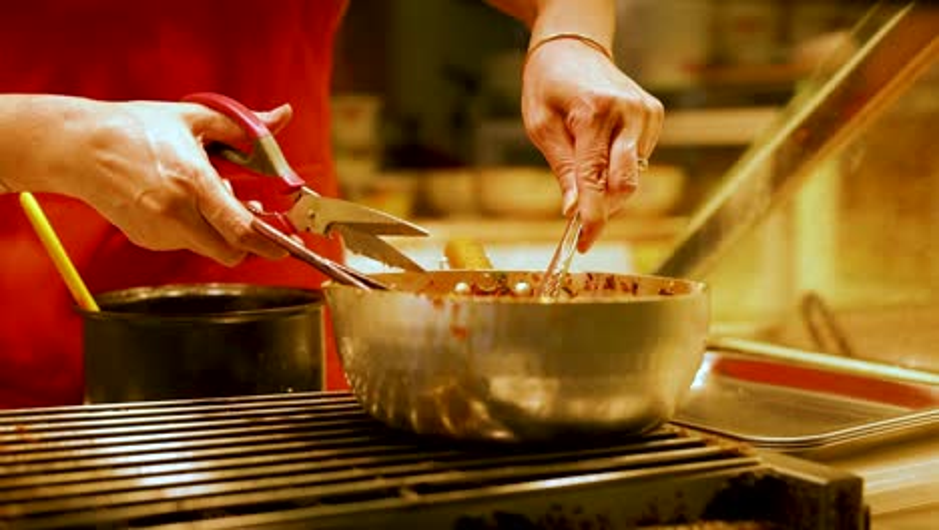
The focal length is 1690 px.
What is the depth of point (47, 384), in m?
1.548
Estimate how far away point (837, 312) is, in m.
1.798
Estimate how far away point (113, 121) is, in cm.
123.9
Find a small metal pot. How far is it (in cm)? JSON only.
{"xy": [201, 342], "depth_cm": 123.2}
